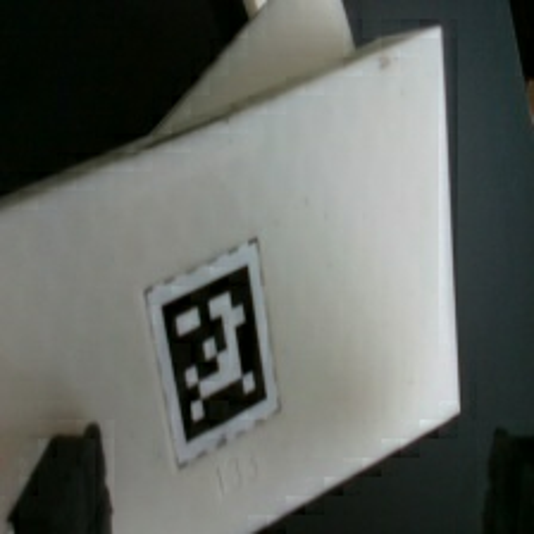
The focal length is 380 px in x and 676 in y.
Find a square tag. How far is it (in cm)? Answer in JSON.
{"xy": [210, 330], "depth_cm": 8.4}
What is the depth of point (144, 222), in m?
0.079
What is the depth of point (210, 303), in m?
0.084
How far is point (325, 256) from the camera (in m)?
0.087
